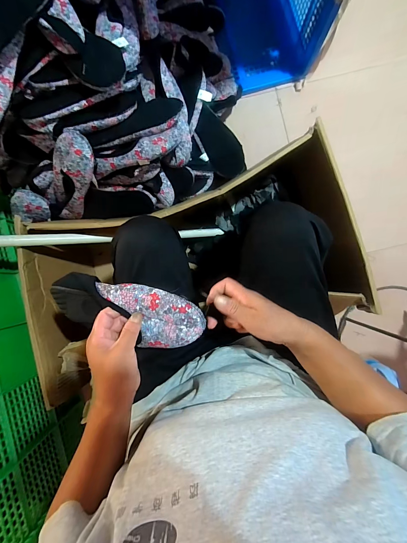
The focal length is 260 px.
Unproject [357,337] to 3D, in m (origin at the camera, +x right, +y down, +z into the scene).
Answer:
(0.517, 0.223, 0.866)

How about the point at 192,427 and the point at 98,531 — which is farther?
the point at 192,427

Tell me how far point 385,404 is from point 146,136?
2.058ft

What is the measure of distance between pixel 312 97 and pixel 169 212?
27.19 inches

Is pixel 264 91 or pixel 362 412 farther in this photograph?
pixel 264 91

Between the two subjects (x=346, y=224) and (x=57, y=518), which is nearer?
(x=57, y=518)

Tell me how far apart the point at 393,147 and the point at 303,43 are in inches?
18.99

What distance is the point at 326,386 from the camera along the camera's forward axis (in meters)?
0.375

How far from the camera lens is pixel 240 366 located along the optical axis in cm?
41.0

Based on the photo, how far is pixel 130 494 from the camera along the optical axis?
0.261 meters

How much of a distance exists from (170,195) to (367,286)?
0.501m

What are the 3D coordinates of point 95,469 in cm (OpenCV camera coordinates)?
(-13.4, 24.5, 31.9)

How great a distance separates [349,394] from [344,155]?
105.6 cm

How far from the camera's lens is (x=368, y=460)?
0.245m

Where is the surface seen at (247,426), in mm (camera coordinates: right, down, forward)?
(50, 179, 297)

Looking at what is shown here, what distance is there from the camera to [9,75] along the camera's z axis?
0.455 metres

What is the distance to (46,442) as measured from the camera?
0.672 meters

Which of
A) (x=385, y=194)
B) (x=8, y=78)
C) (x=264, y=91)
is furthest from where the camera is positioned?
(x=385, y=194)

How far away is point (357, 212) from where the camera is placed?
3.422 feet

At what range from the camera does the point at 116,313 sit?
36.8cm

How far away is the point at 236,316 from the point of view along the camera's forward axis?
34.9 centimetres

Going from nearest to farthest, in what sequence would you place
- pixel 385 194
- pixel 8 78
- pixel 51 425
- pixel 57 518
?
pixel 57 518 < pixel 8 78 < pixel 51 425 < pixel 385 194

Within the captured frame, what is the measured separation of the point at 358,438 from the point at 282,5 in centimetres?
121.0
